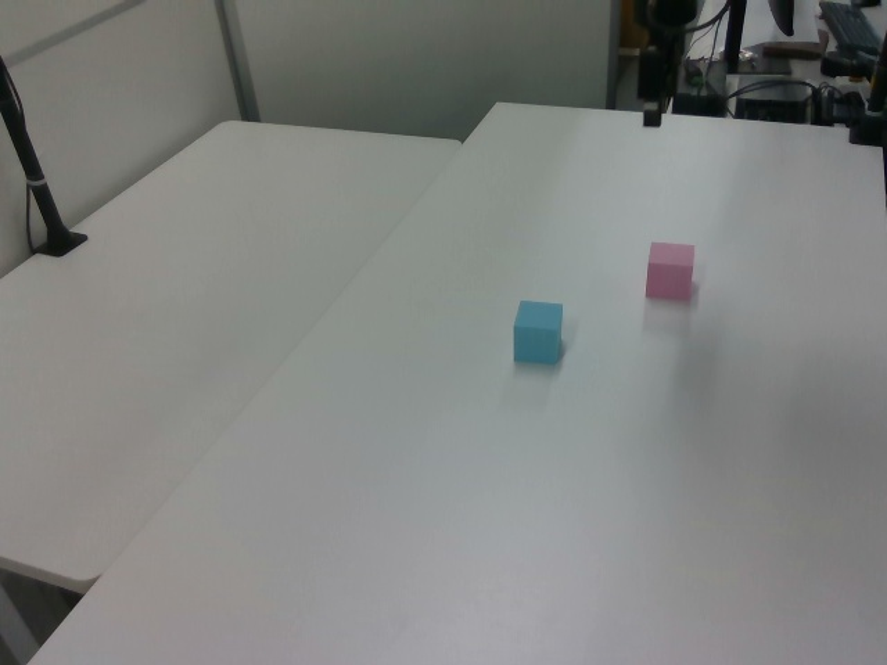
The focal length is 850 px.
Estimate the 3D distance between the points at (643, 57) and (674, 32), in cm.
7.8
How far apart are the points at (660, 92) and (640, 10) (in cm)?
9.6
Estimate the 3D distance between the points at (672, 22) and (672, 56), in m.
0.043
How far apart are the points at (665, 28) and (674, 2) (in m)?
0.030
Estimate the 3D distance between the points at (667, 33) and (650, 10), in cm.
3.6
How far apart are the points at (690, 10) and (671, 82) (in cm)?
13.1
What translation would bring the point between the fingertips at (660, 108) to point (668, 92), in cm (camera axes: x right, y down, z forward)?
1.8, -2.9, 2.7
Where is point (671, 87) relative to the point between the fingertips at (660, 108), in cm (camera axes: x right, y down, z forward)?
2.0, -3.3, 2.2
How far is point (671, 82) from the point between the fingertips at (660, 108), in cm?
4.7
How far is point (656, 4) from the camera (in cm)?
96.8
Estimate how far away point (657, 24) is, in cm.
98.0
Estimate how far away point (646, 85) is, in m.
1.016
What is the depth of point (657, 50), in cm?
97.1
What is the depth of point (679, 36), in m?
1.024
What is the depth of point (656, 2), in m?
0.967
